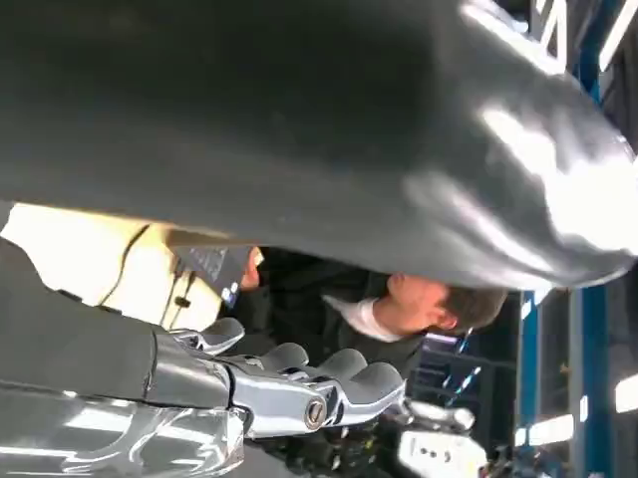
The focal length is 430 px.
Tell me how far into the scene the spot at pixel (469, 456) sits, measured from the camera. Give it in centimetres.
188.5 cm
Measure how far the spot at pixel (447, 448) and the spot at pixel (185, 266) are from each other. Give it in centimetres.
174.2 cm
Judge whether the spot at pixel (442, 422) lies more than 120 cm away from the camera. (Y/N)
Y
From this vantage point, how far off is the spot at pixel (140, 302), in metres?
0.544 m
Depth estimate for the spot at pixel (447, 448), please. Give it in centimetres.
192.1 cm
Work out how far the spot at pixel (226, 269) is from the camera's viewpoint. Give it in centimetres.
74.5 cm
